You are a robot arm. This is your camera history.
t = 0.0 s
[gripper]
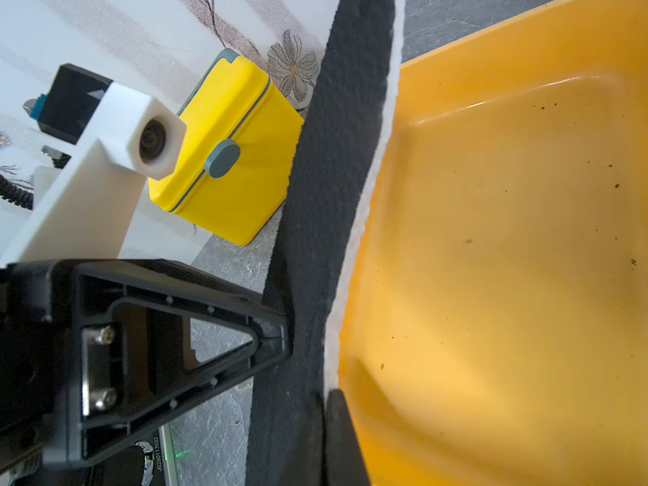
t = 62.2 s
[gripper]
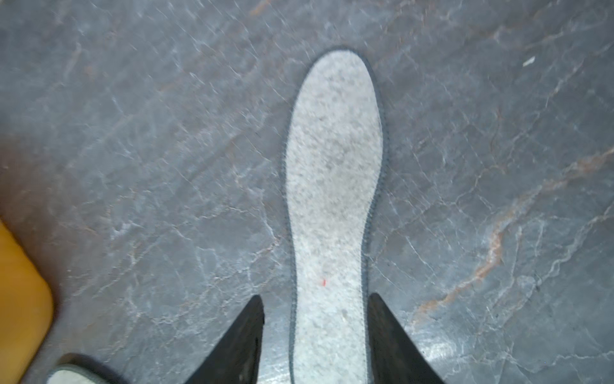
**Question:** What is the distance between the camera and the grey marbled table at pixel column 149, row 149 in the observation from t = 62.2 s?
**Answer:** 0.204 m

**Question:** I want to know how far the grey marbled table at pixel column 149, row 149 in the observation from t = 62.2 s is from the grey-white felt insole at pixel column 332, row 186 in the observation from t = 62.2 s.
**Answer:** 0.176 m

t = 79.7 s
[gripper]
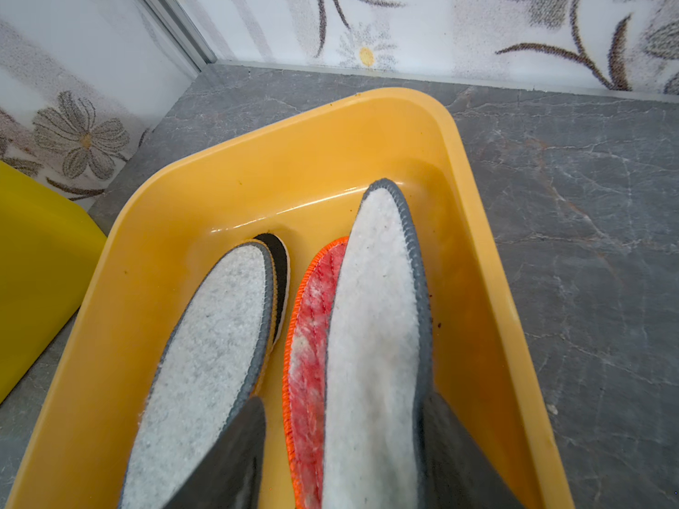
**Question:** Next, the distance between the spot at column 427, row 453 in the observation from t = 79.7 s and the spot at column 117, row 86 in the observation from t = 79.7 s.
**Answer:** 0.560 m

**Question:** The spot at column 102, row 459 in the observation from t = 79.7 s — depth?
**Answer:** 0.189 m

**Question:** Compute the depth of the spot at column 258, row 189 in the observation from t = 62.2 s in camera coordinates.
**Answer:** 0.179 m

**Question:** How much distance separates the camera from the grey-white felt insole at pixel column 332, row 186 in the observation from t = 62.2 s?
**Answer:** 0.165 m

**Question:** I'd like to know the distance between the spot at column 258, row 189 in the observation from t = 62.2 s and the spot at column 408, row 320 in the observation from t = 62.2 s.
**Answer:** 0.142 m

